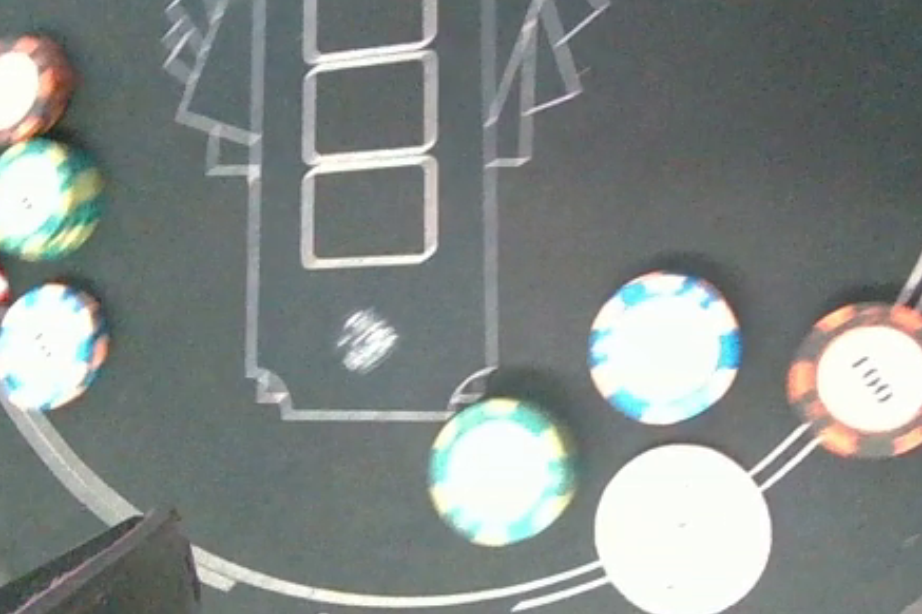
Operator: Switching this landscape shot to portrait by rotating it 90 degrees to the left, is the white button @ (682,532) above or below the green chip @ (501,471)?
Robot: above
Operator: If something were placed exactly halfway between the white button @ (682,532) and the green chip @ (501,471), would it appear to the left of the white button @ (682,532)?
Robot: yes
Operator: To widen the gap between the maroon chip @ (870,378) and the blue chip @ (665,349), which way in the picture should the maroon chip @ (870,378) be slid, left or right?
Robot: right
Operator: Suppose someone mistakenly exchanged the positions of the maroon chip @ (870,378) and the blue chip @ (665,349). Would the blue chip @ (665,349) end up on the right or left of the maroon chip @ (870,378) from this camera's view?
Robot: right
